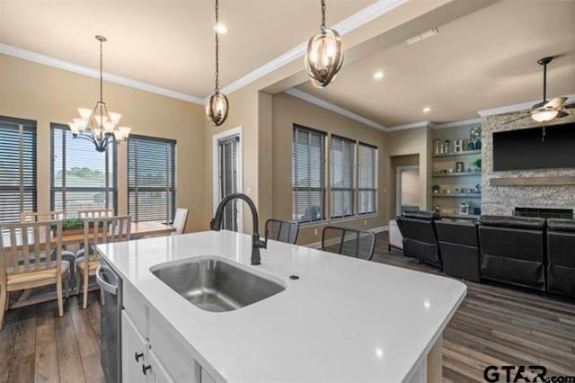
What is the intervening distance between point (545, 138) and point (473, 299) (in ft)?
15.9

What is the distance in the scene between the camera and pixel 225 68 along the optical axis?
4.09m

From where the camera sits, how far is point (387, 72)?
423 cm

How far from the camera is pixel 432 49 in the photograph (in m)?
3.54

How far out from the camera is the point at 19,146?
366 cm

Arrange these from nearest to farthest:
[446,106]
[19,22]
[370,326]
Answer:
[370,326], [19,22], [446,106]

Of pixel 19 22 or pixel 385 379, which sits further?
pixel 19 22

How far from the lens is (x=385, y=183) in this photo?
8.08 metres

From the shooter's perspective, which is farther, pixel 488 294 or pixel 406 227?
pixel 406 227

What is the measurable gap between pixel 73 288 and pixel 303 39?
163 inches

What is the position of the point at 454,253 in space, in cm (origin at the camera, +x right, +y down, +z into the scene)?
(224, 84, 357)

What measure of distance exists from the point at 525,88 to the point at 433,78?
2.00 meters

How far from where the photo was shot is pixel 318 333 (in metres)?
0.76

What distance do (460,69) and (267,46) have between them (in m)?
3.01

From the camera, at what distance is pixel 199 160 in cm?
545

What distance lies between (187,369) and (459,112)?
7582mm

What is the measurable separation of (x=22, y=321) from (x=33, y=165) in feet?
7.43

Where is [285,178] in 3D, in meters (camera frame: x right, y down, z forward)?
(-0.04, -0.24, 4.89)

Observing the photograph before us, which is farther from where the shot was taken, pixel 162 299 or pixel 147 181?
pixel 147 181

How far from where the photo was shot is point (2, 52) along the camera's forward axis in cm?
347

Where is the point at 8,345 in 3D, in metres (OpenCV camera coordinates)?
(-2.26, 1.25, 2.16)

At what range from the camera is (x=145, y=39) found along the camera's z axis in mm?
3297

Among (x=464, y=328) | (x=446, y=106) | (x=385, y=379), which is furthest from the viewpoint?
(x=446, y=106)
